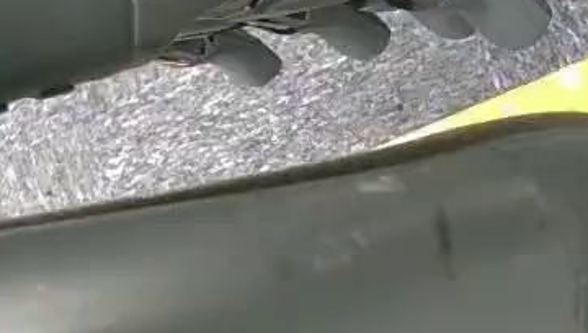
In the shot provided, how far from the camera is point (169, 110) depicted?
0.68 m

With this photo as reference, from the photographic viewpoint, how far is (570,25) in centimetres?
52.1

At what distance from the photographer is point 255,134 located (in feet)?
2.11

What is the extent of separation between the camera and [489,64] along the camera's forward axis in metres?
0.55

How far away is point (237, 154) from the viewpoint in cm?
65.0

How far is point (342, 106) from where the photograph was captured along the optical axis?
23.81 inches

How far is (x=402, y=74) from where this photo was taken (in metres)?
0.58

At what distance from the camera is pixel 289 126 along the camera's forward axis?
2.060 ft

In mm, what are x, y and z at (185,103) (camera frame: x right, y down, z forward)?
(-100, -58, 673)

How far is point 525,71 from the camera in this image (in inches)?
21.16
